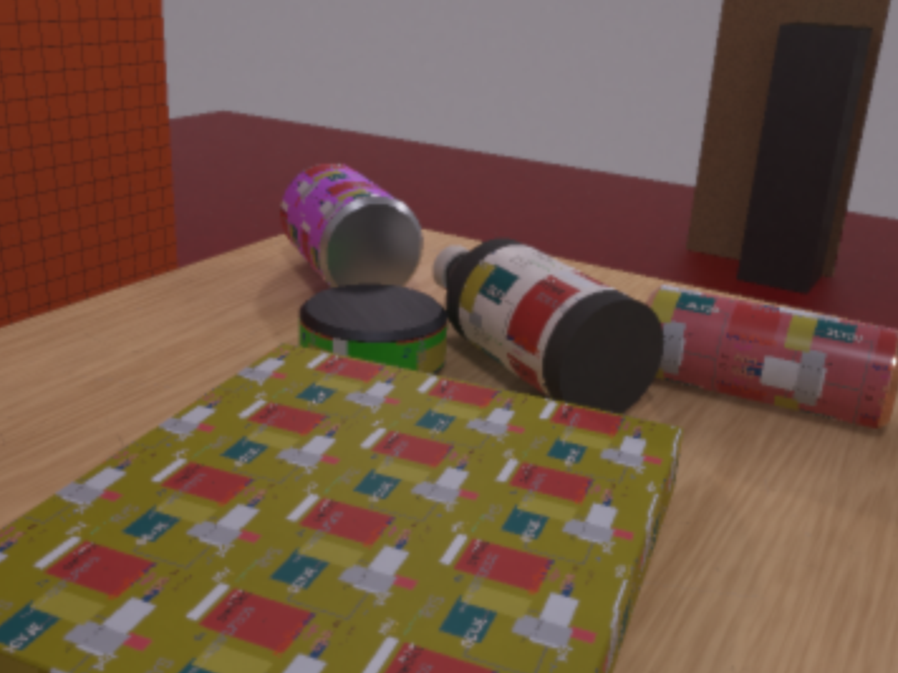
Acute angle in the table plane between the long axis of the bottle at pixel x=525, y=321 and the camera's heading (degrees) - 31°
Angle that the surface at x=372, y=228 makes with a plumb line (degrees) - 0°
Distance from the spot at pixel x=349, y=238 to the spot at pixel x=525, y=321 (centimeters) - 17.1 cm
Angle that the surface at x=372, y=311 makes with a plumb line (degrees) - 90°
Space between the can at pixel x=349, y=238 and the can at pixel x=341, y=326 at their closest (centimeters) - 4.8 cm
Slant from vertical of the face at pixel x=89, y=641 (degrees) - 90°
